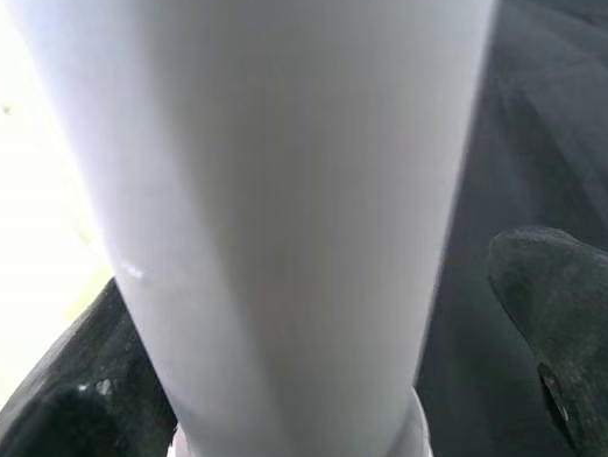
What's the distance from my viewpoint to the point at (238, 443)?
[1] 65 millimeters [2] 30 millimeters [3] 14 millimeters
1
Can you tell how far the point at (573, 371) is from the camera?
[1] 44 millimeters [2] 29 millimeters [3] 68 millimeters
3
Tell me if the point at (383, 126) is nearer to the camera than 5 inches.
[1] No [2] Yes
2
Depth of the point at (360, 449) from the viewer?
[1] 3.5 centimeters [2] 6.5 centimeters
2
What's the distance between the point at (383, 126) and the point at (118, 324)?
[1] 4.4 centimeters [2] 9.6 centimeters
1
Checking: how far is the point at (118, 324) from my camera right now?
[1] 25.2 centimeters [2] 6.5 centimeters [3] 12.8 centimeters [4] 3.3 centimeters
2
